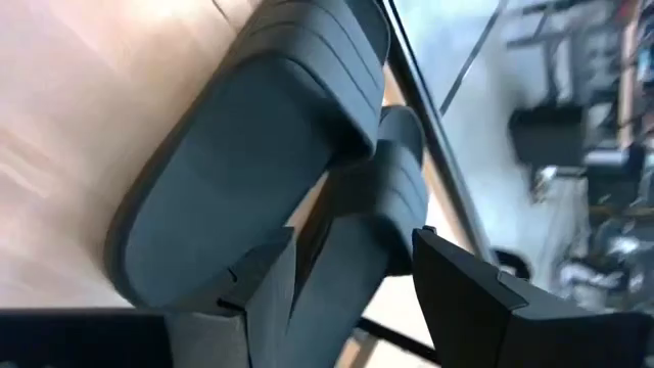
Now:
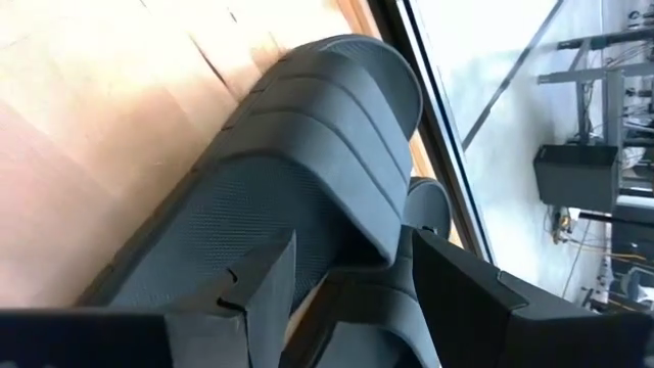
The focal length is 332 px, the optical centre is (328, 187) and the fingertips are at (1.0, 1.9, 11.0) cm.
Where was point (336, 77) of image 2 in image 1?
[319, 1]
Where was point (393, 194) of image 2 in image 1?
[367, 92]
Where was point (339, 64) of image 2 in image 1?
out of view
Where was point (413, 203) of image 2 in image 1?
[389, 127]
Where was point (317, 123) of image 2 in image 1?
[306, 31]
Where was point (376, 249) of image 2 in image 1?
[361, 137]
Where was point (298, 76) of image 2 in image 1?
[288, 1]
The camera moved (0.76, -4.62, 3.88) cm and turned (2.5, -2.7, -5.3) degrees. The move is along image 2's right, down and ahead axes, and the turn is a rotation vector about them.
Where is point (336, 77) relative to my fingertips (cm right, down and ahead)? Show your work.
In image 1: (319, 1)
Lens distortion: small
With the camera's turn undone = (319, 1) rotated by (-2.5, 2.7, 5.3) degrees = (351, 20)
Shift in y = 20 - 77 = -57 px
Pixels from centre = 20 - 187 = -167 px
Depth = (focal length * move down - pixels from centre * move ahead) / shift = (332 * (-4.62) - (-167) * 3.88) / (-57) = (-1533.84 - (-647.96)) / (-57) = -885.88 / (-57) = 15.5 cm
Right of the camera = (x - centre x) * depth / focal length = (336 - 328) * 15.5 / 332 = 0.4 cm
Down from the camera = (y - centre y) * depth / focal length = (77 - 187) * 15.5 / 332 = -5.1 cm
From the fingertips = (right, down, depth) - fingertips = (0.4, -5.1, 15.5) - (1.0, 1.9, 11.0) = (-0.6, -7.0, 4.5) cm
Between the fingers? no
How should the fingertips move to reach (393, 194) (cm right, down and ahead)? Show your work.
In image 1: (367, 92)
Lens distortion: small
With the camera's turn undone = (367, 92) rotated by (-2.5, 2.7, 5.3) degrees = (390, 112)
Shift in y = 112 - 194 = -82 px
Pixels from centre = 112 - 187 = -75 px
Depth = (focal length * move down - pixels from centre * move ahead) / shift = (332 * (-4.62) - (-75) * 3.88) / (-82) = (-1533.84 - (-291)) / (-82) = -1242.84 / (-82) = 15.2 cm
Right of the camera = (x - centre x) * depth / focal length = (393 - 328) * 15.2 / 332 = 3.0 cm
Down from the camera = (y - centre y) * depth / focal length = (194 - 187) * 15.2 / 332 = 0.3 cm
From the fingertips = (right, down, depth) - fingertips = (3.0, 0.3, 15.2) - (1.0, 1.9, 11.0) = (2.0, -1.6, 4.2) cm
Between the fingers? no
